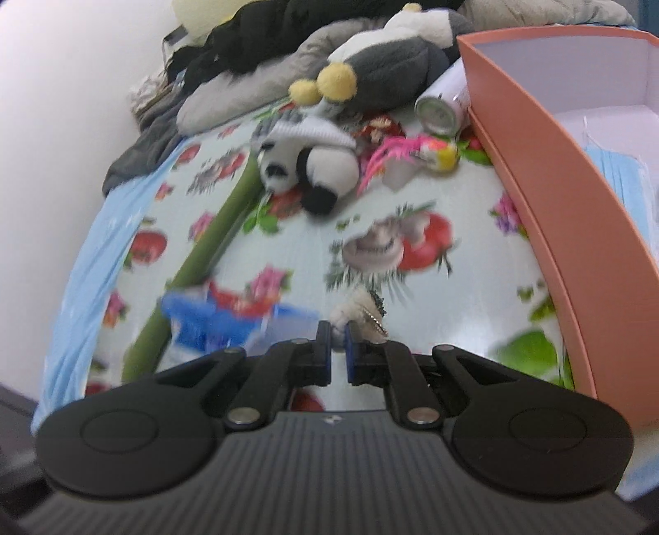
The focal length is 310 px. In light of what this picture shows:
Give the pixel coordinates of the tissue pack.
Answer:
(231, 321)

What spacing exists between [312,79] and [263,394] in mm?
427

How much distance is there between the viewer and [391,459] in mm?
49

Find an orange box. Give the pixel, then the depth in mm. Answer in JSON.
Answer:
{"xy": [535, 164], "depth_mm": 166}

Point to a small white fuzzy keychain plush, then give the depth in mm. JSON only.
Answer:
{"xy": [358, 308], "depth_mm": 159}

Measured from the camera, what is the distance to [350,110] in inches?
17.41

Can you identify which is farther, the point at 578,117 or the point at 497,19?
the point at 497,19

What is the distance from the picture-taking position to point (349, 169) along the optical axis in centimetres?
30.0

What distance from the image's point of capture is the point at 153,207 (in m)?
0.468

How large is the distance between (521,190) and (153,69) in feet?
7.090

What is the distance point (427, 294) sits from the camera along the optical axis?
230 millimetres

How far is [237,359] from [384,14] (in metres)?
0.611

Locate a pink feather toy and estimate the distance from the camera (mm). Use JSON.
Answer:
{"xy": [412, 152], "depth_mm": 296}

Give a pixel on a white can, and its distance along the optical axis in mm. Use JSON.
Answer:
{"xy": [440, 111], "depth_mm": 302}

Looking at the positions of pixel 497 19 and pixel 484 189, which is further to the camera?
pixel 497 19

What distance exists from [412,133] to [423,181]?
3.52 inches

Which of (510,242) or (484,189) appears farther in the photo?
(484,189)

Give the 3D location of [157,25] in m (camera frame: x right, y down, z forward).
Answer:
(-1.163, -1.533, 1.327)

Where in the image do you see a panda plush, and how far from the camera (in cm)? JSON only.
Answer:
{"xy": [312, 164], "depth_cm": 29.9}

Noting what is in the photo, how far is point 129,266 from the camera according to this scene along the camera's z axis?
38.2cm

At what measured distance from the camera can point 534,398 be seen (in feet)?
0.182

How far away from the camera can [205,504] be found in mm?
34

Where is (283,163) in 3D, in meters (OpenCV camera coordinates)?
(-0.052, -0.097, 0.306)
